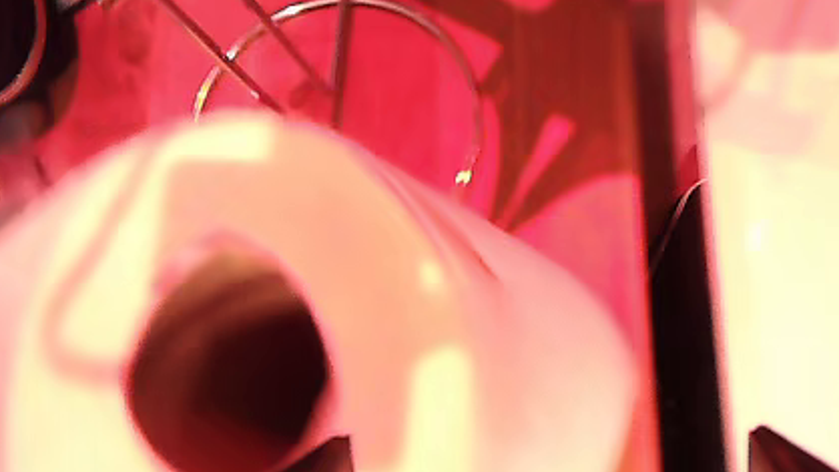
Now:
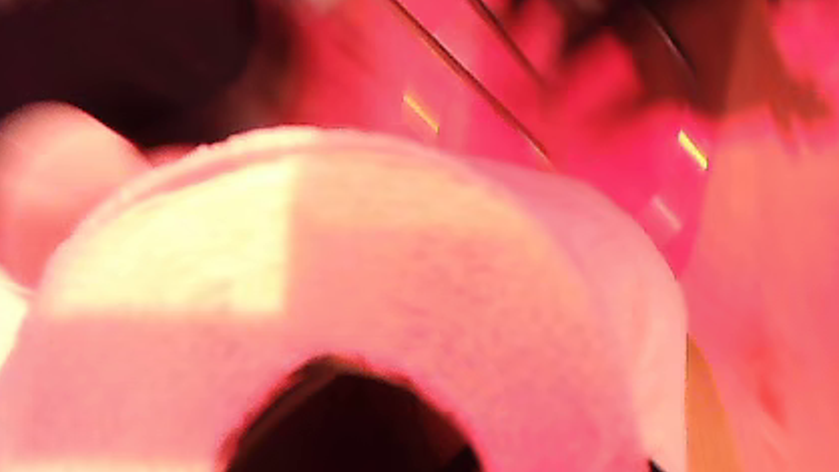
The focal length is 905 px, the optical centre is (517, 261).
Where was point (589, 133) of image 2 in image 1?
[385, 132]
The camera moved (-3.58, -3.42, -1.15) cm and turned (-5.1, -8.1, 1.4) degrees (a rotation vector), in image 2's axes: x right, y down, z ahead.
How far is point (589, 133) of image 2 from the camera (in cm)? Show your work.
Same point in image 1: (385, 132)
Lens distortion: small
Corrected for the turn = (385, 132) rotated by (5.1, 8.1, -1.4) degrees = (509, 52)
Disparity in y = 52 - 133 = -81 px
Pixels from centre = 52 - 261 = -209 px
Depth = (focal length · move down - pixels from centre · move ahead) / disparity = (905 · (-3.42) - (-209) · (-1.15)) / (-81) = (-3095.1 - 240.35) / (-81) = -3335.45 / (-81) = 41.2 cm
